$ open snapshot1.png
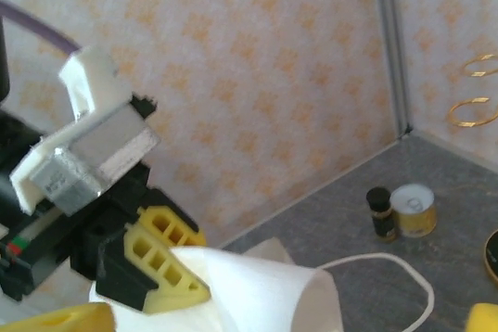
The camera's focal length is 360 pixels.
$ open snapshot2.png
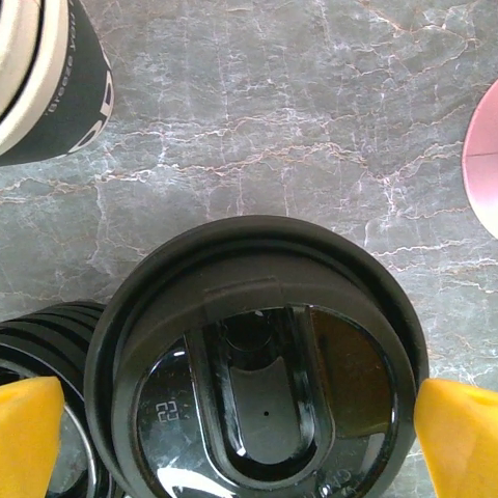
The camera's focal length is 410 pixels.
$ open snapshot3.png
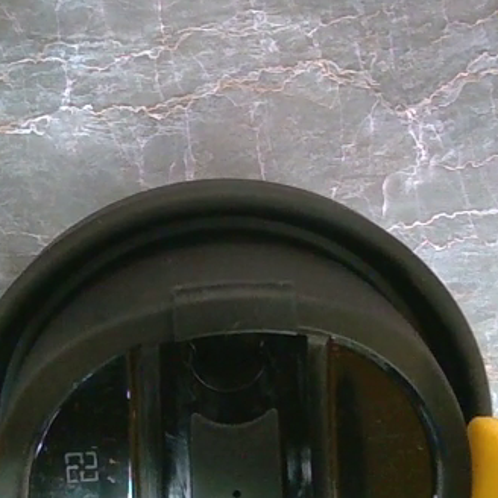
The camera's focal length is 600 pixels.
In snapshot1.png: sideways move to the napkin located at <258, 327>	Left 14 mm
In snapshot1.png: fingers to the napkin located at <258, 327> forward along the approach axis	44 mm
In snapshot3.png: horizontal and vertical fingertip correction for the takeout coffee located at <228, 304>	Right 2 mm; up 30 mm
